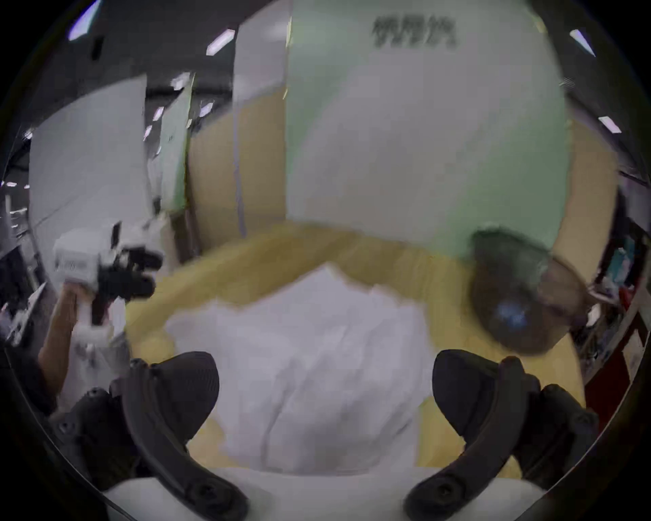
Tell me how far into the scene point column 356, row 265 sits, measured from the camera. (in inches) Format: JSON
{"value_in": 21.8}
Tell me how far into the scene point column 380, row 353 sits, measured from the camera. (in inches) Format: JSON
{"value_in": 11.1}
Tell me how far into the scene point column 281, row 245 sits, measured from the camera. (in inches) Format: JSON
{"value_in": 27.3}
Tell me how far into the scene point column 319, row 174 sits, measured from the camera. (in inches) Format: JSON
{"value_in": 28.5}
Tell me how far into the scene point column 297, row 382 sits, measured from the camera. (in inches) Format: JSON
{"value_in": 9.8}
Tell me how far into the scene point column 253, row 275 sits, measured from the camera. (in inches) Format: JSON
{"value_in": 20.5}
